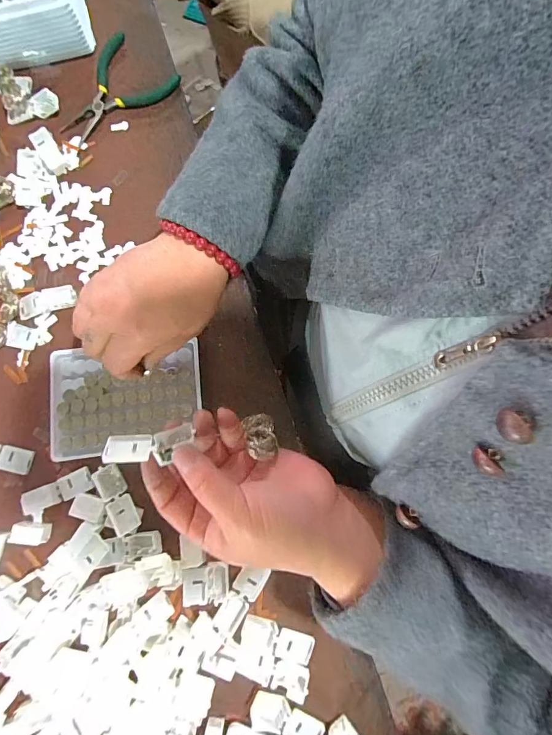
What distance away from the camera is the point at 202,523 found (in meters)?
0.270

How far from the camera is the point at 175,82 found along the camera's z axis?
14.91 inches

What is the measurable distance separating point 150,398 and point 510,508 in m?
0.273

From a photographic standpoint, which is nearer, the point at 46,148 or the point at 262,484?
the point at 262,484

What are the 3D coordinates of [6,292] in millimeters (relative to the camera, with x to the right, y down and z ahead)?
(-242, -71, 356)

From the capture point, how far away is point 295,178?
0.238m

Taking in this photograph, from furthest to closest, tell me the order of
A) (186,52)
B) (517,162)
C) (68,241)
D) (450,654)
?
1. (186,52)
2. (68,241)
3. (450,654)
4. (517,162)

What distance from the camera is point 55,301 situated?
1.189ft

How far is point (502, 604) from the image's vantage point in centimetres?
21.3

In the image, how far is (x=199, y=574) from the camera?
34.4cm

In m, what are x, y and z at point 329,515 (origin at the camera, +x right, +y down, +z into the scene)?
(0.033, 0.088, 0.257)

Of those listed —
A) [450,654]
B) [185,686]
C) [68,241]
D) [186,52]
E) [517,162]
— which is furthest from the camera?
[186,52]

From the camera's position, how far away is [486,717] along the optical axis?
0.254 meters

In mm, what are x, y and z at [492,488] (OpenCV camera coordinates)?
(101, 54, 191)

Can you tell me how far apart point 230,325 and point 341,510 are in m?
0.182

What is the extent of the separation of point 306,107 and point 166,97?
0.662ft

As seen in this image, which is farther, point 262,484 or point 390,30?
point 262,484

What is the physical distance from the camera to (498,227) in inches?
5.68

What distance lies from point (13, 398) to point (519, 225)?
1.316 feet

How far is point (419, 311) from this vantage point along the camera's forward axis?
179 millimetres

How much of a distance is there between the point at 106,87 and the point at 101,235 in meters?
0.159

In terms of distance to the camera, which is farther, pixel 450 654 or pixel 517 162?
pixel 450 654

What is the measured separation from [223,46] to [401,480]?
966 millimetres
